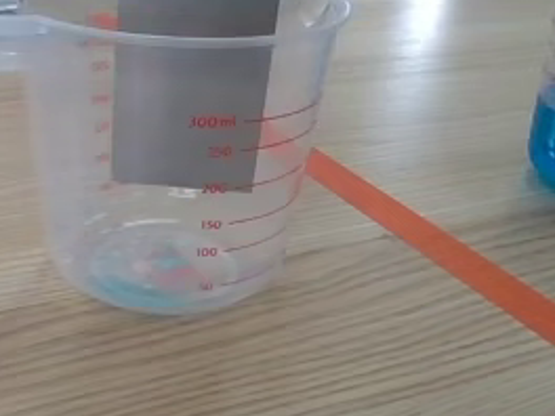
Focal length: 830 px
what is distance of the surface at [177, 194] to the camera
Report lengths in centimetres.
22.1 cm
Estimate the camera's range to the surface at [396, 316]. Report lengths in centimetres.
26.4 cm
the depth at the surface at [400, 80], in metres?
0.494 m
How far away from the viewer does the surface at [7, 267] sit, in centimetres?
26.0 cm
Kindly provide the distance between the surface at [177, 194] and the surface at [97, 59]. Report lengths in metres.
0.043 m
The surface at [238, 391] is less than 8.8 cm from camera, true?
no
